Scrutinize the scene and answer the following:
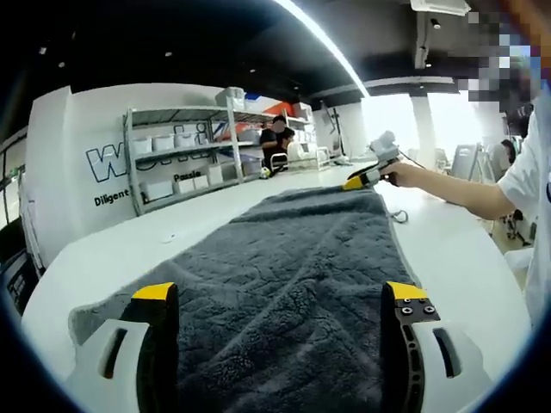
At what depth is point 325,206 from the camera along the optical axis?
35.9cm

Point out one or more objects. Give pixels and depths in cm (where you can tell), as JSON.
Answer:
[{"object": "dark grey towel", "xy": [293, 258], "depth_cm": 21.3}, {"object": "white table", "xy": [129, 249], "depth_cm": 31.3}, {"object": "person", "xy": [277, 142]}]

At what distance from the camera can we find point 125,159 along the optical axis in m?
1.750

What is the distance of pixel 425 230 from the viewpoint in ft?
0.705

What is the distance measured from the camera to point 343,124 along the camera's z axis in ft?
19.588

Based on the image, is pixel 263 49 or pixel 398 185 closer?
pixel 398 185

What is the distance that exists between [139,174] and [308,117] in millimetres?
4682

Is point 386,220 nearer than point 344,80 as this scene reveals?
Yes

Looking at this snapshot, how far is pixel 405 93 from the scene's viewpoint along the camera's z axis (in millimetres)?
4132

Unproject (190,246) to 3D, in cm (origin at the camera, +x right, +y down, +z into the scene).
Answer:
(-16.3, 7.5, 30.5)

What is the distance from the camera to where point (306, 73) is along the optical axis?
3563 mm

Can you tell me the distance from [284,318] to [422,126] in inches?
264.20

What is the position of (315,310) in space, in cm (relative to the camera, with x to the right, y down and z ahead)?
(2.9, 8.3, 12.6)

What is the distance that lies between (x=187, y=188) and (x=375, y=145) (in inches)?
93.38

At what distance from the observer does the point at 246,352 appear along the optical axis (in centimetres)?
9.0

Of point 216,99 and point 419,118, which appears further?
point 419,118

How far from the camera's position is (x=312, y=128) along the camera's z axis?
508.5 centimetres

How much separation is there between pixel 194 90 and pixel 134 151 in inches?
68.21
